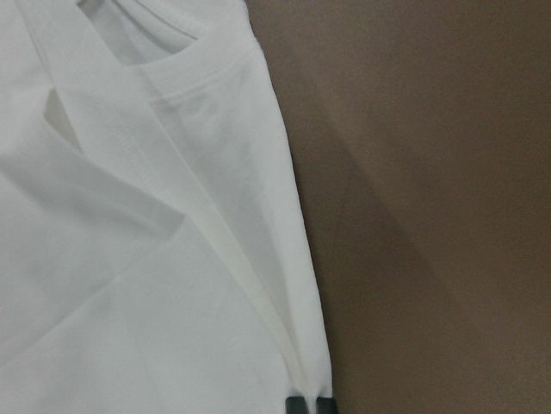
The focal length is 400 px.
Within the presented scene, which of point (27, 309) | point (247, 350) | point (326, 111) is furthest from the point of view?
point (27, 309)

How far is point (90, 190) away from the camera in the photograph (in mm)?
218

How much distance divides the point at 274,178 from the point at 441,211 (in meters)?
0.083

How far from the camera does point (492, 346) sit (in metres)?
0.188

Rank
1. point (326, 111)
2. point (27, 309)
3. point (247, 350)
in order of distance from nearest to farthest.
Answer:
point (247, 350)
point (326, 111)
point (27, 309)

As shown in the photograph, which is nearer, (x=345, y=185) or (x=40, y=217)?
(x=345, y=185)

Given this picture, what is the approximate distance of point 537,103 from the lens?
0.617 feet

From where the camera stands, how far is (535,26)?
0.189 metres

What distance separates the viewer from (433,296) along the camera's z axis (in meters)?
0.193

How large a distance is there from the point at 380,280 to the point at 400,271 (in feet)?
0.035

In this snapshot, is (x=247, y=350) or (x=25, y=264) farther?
(x=25, y=264)

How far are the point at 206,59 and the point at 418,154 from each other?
4.76 inches

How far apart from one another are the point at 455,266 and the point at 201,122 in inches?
5.82

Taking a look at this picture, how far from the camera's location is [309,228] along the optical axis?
0.202 m

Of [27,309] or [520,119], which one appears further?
[27,309]

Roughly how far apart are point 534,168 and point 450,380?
0.108m

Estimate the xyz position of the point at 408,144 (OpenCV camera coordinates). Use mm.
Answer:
(65, -30, 196)

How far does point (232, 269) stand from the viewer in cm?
19.4

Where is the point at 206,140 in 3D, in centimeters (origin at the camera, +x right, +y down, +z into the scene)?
(-3.7, -3.5, 21.0)

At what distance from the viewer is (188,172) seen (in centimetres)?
21.0

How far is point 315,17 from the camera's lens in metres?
0.205

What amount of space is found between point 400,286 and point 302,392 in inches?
2.89

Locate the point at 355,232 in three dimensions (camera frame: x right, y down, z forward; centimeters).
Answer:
(4.0, 1.3, 19.9)
